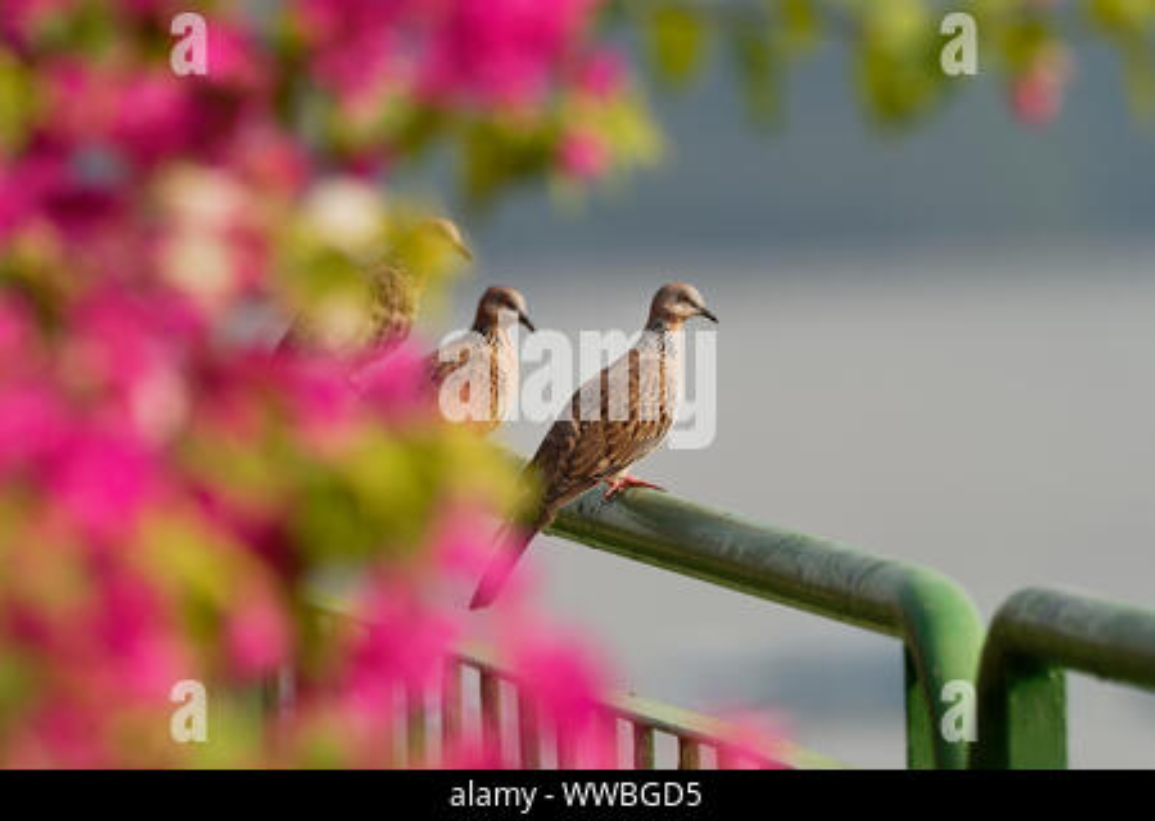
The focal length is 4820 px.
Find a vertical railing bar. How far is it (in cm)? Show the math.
Location: (450, 706)
Edges: (445, 763), (453, 660)
Size in pixels = √((453 - 445)² + (763 - 660)²) = 103 px
Physical size ≈ 8.9 cm
Distance = focal length · physical size / size in pixels = 4820 · 8.9 / 103 = 416.5 cm
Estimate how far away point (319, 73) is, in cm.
294.9
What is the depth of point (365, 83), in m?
2.93
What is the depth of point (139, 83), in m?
2.92
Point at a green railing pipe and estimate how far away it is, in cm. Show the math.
Location: (807, 586)
Edges: (586, 493), (976, 673)
Size in pixels = √((976 - 586)² + (673 - 493)²) = 430 px
Physical size ≈ 33.4 cm
Distance = focal length · physical size / size in pixels = 4820 · 33.4 / 430 = 374.4 cm
